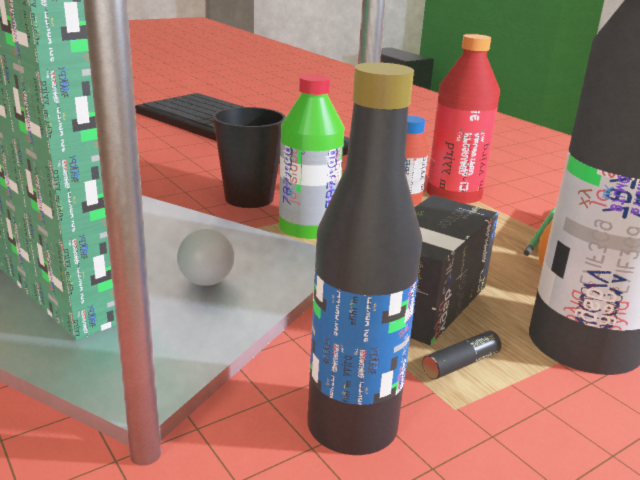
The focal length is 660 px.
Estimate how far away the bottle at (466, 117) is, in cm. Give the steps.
True size ≈ 6.6 cm
Opposite edges: (436, 113), (494, 122)
Size in pixels = sqrt((494 - 436)^2 + (122 - 113)^2) = 59 px
Depth = focal length * true size / size in pixels = 660 * 6.6 / 59 = 73.8 cm
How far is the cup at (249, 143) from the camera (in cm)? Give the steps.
True size ≈ 11.8 cm
Opposite edges: (249, 107), (249, 207)
Size in pixels = 207 - 107 = 100 px
Depth = focal length * true size / size in pixels = 660 * 11.8 / 100 = 77.9 cm
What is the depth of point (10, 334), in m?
0.487
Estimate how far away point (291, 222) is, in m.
0.681
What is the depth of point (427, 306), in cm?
50.9
